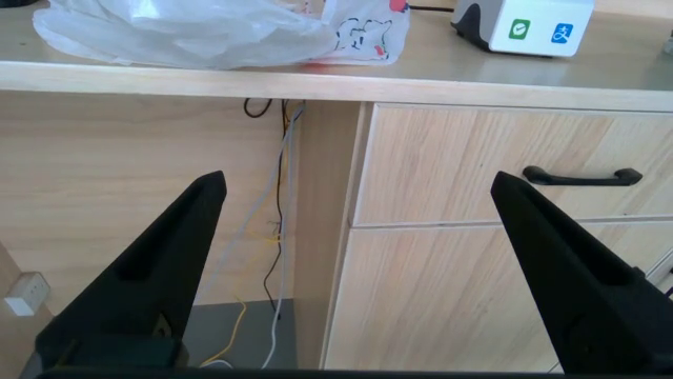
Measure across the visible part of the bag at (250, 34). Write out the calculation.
True size ≈ 26.2 cm
Edges: (39, 34), (405, 34)
Size in pixels = 405 - 39 = 366 px
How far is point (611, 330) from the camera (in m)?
0.072
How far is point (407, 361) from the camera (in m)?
0.544
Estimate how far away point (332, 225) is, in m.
0.406
